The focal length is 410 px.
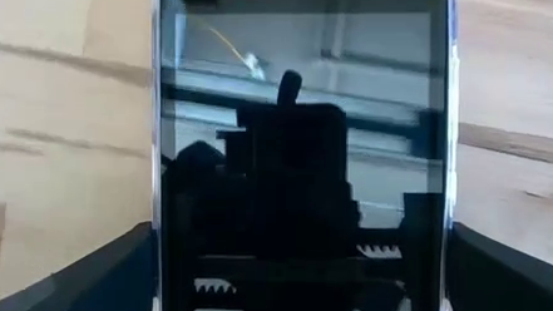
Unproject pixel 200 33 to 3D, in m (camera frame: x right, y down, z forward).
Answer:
(-0.020, -0.032, 0.106)

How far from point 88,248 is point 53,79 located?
48 millimetres

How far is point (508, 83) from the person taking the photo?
0.370 feet

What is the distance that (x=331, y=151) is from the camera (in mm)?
106

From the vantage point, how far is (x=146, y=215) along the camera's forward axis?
0.112 m

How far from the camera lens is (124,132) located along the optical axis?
4.40 inches

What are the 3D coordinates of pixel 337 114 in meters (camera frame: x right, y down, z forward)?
(0.016, -0.011, 0.107)

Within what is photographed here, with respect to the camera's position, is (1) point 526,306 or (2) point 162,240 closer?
(1) point 526,306

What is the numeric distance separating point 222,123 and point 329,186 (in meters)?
0.032

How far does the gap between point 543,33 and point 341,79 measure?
2.26 inches

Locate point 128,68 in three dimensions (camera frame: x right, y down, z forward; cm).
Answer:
(-4.1, -2.4, 11.2)

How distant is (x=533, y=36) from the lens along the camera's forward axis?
11.3 cm

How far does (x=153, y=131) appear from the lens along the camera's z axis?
10.7cm

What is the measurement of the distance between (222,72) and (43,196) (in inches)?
2.43

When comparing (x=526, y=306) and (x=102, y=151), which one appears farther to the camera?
(x=102, y=151)

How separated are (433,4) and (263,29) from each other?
0.146ft

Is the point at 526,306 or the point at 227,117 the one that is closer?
the point at 526,306

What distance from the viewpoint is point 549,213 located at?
113mm

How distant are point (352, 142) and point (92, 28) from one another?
78 millimetres

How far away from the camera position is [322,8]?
0.107 m

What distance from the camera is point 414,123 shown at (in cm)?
10.7
